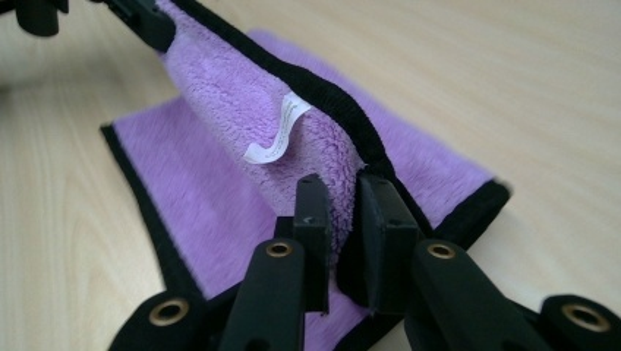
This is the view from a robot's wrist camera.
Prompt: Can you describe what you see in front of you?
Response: I see a fuzzy purple cloth with black edging, partly lifted and folded over a pale wood-grain surface. My black gripper is in the foreground, and another black gripper-like part is at the cloth's upper corner. A small white tag sticks out from the cloth.

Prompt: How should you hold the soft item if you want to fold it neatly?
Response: Grip it firmly by the edges or corners and move slowly so it doesn't bunch up.

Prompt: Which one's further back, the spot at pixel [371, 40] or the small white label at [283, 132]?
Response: the spot at pixel [371, 40]

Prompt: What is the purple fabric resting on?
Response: A pale wood-grain surface

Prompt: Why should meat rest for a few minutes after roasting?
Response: Resting helps the meat hold on to its juices when it is cut.

